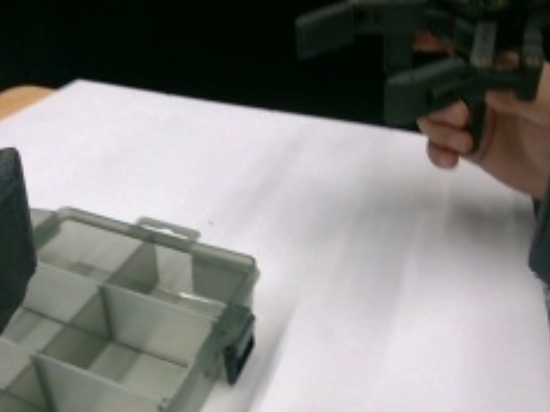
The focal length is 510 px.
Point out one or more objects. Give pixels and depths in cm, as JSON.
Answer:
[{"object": "box", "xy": [101, 352], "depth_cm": 26.1}]

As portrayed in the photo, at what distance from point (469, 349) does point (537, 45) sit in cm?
16.0

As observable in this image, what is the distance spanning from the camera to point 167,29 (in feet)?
3.522

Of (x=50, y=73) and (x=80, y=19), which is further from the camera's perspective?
(x=50, y=73)

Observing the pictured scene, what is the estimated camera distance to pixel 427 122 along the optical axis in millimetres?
317

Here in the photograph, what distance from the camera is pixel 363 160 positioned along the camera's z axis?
461mm

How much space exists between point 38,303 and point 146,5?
0.953m

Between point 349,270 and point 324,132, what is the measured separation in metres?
0.213

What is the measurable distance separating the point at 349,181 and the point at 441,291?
5.39 inches

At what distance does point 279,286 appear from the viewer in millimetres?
315

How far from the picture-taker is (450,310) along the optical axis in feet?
1.005

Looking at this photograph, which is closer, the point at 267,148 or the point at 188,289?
the point at 188,289

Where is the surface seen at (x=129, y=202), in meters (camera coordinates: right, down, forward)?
(-0.112, -0.003, 0.386)

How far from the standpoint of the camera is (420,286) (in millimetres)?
322

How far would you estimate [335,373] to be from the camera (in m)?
0.264

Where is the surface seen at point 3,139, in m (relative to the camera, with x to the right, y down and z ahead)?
(-0.263, -0.065, 0.472)

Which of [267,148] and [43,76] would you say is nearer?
[267,148]

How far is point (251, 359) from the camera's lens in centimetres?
26.8
